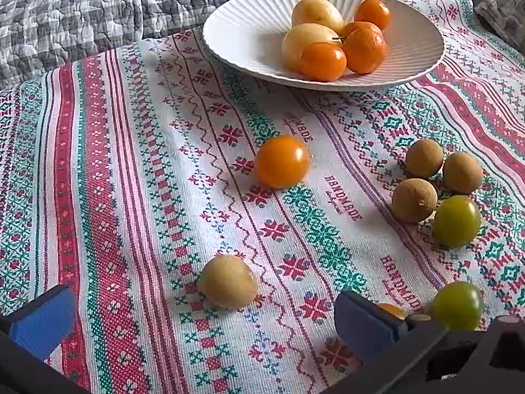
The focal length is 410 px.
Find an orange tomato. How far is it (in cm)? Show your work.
Location: (282, 163)
Opposite edges: (254, 162), (310, 162)
Apparent span = 310 − 254 = 56 px
Real span ≈ 3.4 cm
Distance from the camera = focal length × real span ÷ apparent span = 410 × 3.4 ÷ 56 = 24.9 cm
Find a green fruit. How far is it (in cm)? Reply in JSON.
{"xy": [456, 219], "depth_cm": 18.8}
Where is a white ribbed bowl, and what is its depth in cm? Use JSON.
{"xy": [245, 30], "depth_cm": 35.0}
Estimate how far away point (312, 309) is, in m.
0.19
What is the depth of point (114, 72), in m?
0.36
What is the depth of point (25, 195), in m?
0.27
